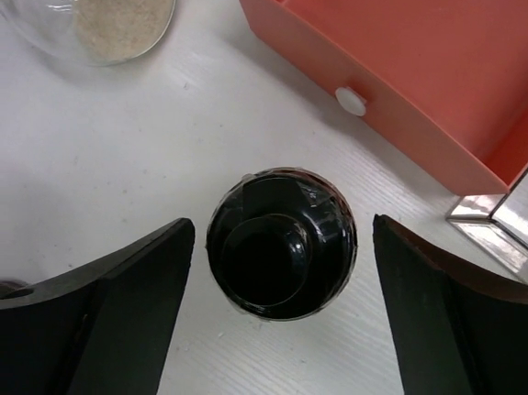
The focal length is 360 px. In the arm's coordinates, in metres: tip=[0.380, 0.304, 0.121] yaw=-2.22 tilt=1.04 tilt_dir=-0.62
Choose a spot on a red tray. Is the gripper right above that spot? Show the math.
Red tray: at (462, 49)
Spot straight below the gripper: (282, 224)
Gap right in the image: about 0.115 m
Gap up in the image: about 0.120 m
Image right, in the arm's axes = (cos(yaw), sin(yaw)) = (cos(-2.22), sin(-2.22)) = (-0.605, -0.797)
Image up, in the arm's axes = (-sin(yaw), cos(yaw)) = (0.797, -0.605)
Move = gap right * image right + gap up * image up = 0.115 * (-0.605, -0.797) + 0.120 * (0.797, -0.605) = (0.026, -0.164) m
New position = tip + move = (0.380, 0.304) + (0.026, -0.164) = (0.406, 0.140) m
Length of the move = sqrt(0.026^2 + (-0.164)^2) = 0.166 m
Lined up (within 0.02 m)? 0.166 >= 0.02, so no
